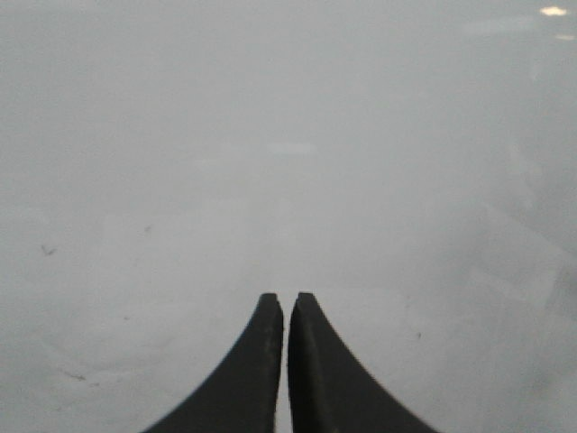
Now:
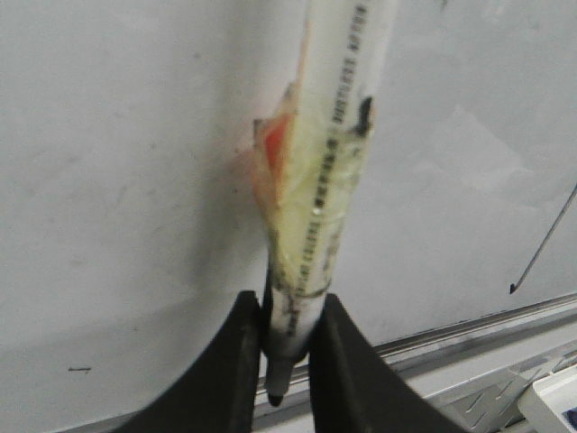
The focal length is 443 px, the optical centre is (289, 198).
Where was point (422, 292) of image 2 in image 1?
out of view
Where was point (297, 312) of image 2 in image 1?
out of view
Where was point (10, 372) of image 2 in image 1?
out of view
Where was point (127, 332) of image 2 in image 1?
out of view
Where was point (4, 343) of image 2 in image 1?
out of view
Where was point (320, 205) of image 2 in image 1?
out of view
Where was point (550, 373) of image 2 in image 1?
out of view
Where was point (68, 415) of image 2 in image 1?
out of view
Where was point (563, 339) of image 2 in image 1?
out of view
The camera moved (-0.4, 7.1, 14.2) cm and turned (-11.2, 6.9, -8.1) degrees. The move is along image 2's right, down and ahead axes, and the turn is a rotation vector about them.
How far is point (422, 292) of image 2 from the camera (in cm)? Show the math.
In image 1: out of view, so can't triangulate
Estimated depth ≈ 18.6 cm
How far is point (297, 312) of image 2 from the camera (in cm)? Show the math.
In image 1: out of view, so can't triangulate
Estimated depth ≈ 9.7 cm
